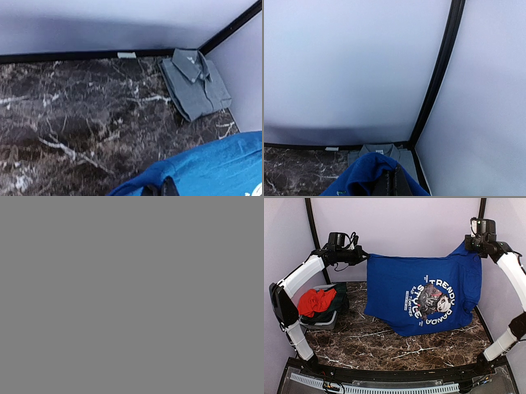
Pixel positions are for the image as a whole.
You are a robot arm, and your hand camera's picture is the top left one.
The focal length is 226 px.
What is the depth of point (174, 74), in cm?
68.1
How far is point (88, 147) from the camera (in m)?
0.429
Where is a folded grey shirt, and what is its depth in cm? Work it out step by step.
Location: (197, 82)
Opposite edges: (176, 48), (209, 113)
Span in pixels = sqrt((209 - 176)**2 + (113 - 48)**2) = 73 px
True span ~ 23.0 cm
Distance from the camera = focal length * true span / span in pixels = 226 * 23.0 / 73 = 71.2 cm
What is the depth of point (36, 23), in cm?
40.6
